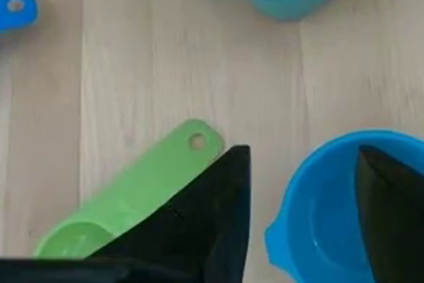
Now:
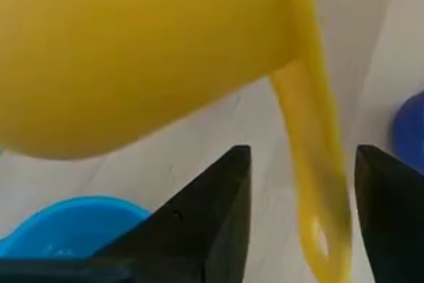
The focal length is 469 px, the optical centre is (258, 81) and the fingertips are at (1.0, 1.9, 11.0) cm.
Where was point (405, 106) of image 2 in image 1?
out of view
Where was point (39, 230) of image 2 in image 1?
[301, 191]
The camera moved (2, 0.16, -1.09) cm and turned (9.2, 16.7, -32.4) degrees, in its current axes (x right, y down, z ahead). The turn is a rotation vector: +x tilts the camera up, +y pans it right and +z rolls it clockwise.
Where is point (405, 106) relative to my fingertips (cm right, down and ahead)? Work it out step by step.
Same point in image 1: out of view, so can't triangulate
Depth by eye ~ 34.0 cm
Right of the camera = (x - centre x) * depth / focal length = (405 - 258) * 34.0 / 469 = 10.7 cm
Down from the camera = (y - centre y) * depth / focal length = (106 - 81) * 34.0 / 469 = 1.8 cm
Offset = (right, down, depth) - fingertips = (10.7, 1.8, 34.0) - (1.0, 1.9, 11.0) = (9.7, -0.1, 23.0) cm
Would the fingertips close on that exact spot? no
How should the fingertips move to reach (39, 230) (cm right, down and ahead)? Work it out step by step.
Same point in image 1: (301, 191)
Lens distortion: small
Corrected for the turn = (301, 191) rotated by (-9.2, -16.7, 32.4) degrees = (74, 243)
Shift in x = 74 - 39 = 35 px
Pixels from centre = 74 - 258 = -184 px
Depth = (focal length * move right - pixels from centre * move ahead) / shift = (469 * 2 - (-184) * (-1.09)) / 35 = (938 - 200.56) / 35 = 737.44 / 35 = 21.1 cm
Right of the camera = (x - centre x) * depth / focal length = (39 - 258) * 21.1 / 469 = -9.9 cm
Down from the camera = (y - centre y) * depth / focal length = (230 - 81) * 21.1 / 469 = 6.7 cm
Offset = (right, down, depth) - fingertips = (-9.9, 6.7, 21.1) - (1.0, 1.9, 11.0) = (-10.9, 4.8, 10.1) cm
Would the fingertips close on that exact spot? no
